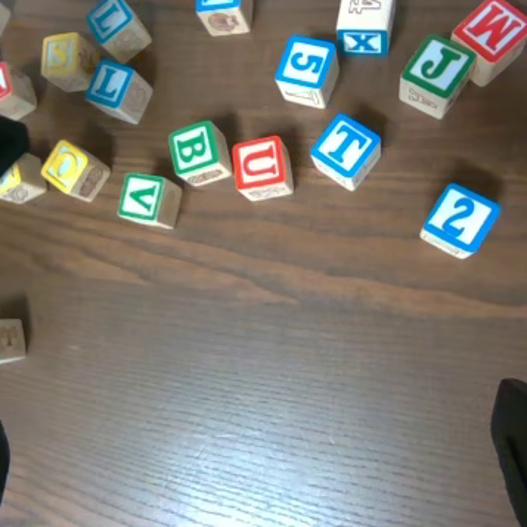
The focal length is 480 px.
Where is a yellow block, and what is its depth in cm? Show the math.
Pixel: (65, 164)
Edges: (53, 183), (77, 148)
Apparent span = sqrt((77 - 53)**2 + (183 - 148)**2) = 42 px
Real span ~ 3.0 cm
Distance = focal length * real span / apparent span = 480 * 3.0 / 42 = 34.3 cm
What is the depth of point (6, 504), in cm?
35.3
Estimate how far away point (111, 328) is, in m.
0.342
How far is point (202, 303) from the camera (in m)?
0.324
